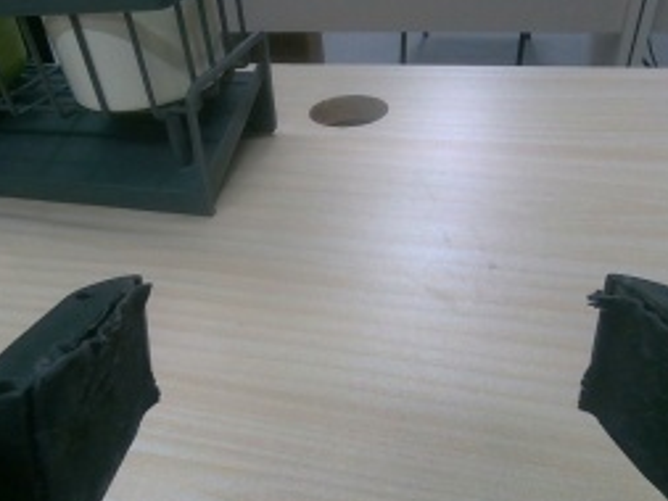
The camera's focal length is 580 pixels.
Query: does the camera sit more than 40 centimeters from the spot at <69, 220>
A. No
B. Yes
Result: A
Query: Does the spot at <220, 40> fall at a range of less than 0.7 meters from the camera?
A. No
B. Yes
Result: B
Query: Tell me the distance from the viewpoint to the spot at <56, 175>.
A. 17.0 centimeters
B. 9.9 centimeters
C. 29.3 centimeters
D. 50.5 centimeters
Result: C
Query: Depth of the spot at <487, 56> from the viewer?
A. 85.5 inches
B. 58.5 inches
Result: A
